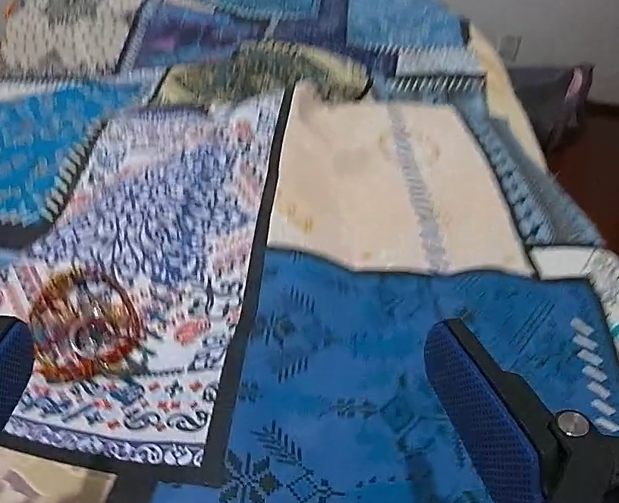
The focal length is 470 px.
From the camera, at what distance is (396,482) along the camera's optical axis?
151 millimetres

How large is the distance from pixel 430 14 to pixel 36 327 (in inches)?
28.98

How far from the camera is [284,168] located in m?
0.31

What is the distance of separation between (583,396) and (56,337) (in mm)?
259

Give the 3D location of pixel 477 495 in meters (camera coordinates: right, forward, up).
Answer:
(0.067, 0.153, -0.092)

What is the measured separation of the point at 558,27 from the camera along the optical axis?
148.3 cm

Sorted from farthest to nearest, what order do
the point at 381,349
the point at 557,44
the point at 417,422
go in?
the point at 557,44, the point at 381,349, the point at 417,422

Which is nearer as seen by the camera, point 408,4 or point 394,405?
point 394,405

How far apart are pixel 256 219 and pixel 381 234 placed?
0.248 feet

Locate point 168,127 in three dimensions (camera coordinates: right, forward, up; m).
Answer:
(-0.116, 0.369, 0.103)

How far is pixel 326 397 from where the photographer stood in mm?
177

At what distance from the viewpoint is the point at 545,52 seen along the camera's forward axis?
5.120 feet

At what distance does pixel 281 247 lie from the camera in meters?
0.25

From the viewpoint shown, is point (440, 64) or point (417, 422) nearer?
point (417, 422)

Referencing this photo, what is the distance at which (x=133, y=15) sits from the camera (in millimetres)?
611

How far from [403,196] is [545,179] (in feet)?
0.47

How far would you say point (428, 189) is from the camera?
32.3 centimetres

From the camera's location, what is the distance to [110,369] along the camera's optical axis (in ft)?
0.60

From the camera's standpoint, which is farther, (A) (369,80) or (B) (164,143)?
(A) (369,80)

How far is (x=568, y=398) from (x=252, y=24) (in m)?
0.69

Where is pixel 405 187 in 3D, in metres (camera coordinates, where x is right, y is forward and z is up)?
(0.068, 0.323, 0.043)

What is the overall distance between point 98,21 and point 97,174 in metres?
0.40

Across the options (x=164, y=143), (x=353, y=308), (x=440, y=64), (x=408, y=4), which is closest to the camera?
(x=353, y=308)
